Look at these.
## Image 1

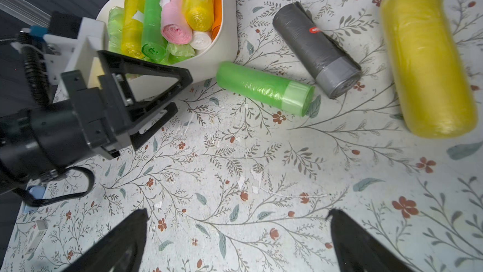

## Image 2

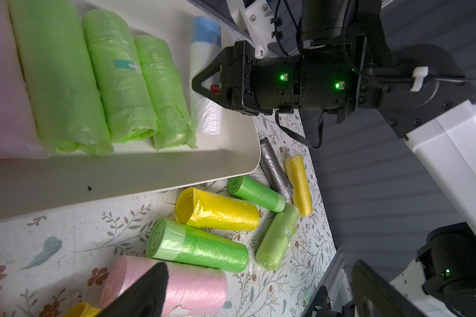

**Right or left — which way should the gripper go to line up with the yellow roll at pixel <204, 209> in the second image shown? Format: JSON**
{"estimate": "left"}

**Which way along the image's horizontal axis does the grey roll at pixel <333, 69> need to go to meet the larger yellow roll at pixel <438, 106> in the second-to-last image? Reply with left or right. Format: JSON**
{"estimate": "right"}

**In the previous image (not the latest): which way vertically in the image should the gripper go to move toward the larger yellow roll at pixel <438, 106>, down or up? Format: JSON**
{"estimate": "up"}

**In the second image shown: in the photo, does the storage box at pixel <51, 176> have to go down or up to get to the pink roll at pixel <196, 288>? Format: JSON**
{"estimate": "down"}

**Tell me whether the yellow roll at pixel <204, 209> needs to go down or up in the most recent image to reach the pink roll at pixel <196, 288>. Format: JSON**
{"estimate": "down"}

